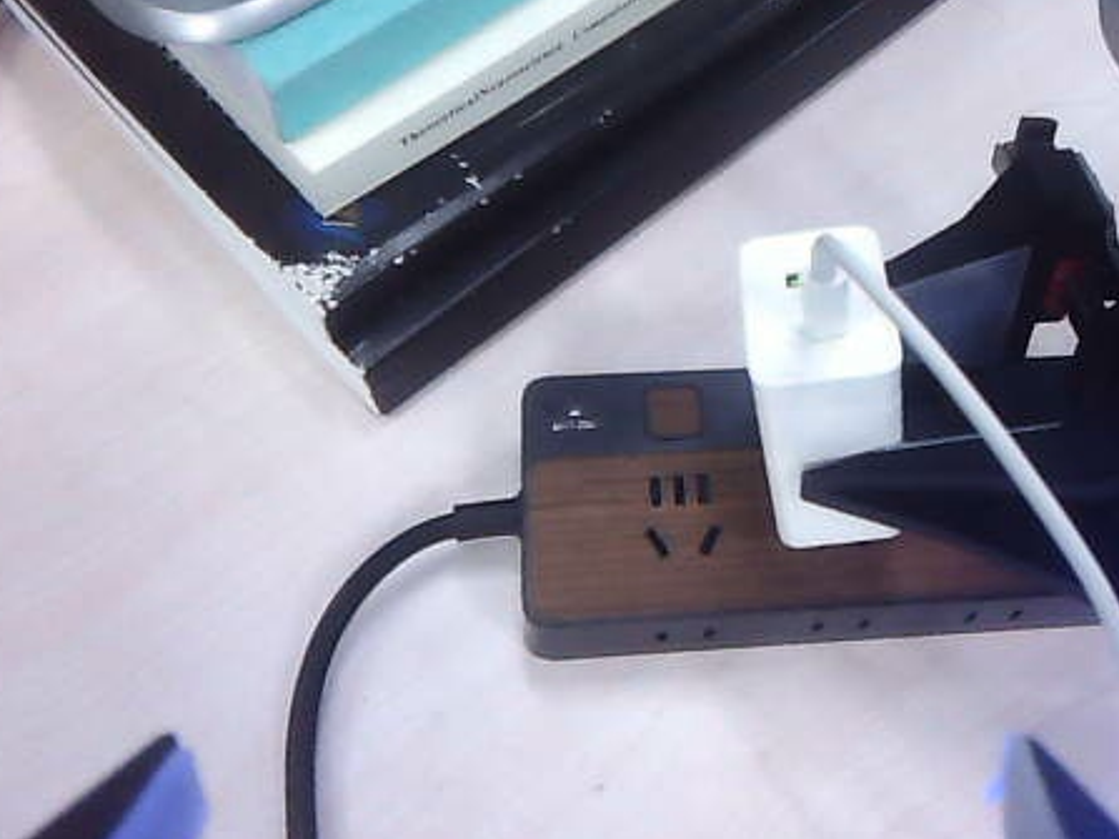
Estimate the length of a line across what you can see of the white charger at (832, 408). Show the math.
Actual size ≈ 7.8 cm
Opposite edges: (803, 230), (855, 541)
Apparent size = √((855 − 803)² + (541 − 230)²) = 315 px
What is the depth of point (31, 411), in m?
0.34
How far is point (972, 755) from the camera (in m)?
0.31
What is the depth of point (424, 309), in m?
0.33
